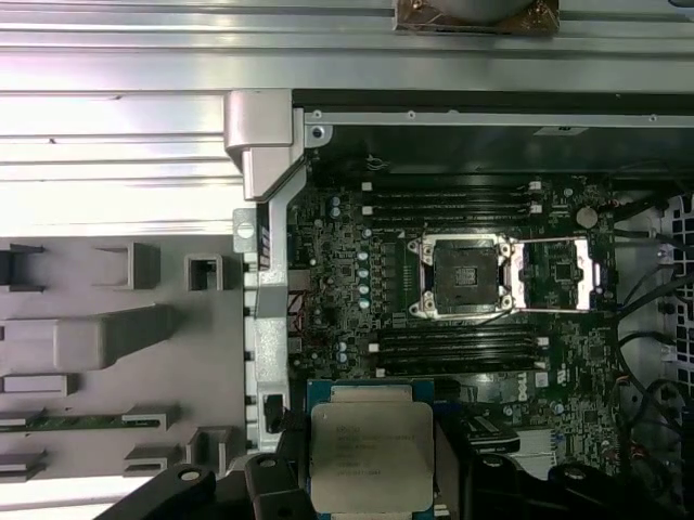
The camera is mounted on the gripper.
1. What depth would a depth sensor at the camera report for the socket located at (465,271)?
~14.9 inches
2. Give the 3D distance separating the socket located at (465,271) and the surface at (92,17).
~15.9 inches
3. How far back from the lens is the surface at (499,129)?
~9.8 inches
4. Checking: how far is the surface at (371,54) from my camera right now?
~15.8 inches
